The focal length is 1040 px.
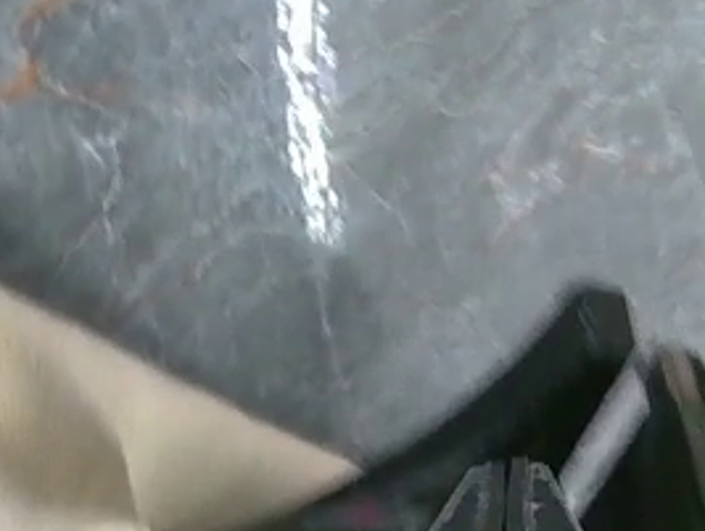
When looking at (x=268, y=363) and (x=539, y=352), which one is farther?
(x=268, y=363)

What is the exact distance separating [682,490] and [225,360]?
12.2cm

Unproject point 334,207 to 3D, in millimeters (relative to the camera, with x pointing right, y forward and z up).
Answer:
(-4, 256, 14)

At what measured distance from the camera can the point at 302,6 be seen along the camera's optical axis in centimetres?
23.6

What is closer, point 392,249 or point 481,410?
point 481,410

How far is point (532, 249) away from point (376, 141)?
0.225 ft

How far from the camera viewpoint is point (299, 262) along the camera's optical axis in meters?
0.254

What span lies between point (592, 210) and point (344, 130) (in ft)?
0.322

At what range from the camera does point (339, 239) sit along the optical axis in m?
0.258

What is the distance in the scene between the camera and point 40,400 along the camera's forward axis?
0.668 feet

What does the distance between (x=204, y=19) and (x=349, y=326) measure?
3.33 inches

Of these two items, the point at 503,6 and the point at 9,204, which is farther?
the point at 503,6

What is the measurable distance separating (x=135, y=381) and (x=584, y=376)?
0.094 m

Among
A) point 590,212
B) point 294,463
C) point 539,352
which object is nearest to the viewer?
point 539,352

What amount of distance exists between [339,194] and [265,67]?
3.6cm

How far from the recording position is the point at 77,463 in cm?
20.3

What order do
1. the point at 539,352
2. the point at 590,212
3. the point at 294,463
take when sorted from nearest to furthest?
the point at 539,352 < the point at 294,463 < the point at 590,212

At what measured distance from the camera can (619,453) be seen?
185mm

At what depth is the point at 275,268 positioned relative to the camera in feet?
0.819

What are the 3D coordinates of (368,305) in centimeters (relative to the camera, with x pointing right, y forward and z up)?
(0.5, 27.0, -1.0)

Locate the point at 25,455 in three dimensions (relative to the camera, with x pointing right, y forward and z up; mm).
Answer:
(-59, 198, -35)

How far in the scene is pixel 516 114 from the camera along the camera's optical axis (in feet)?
0.929

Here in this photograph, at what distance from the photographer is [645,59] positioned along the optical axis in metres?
0.310
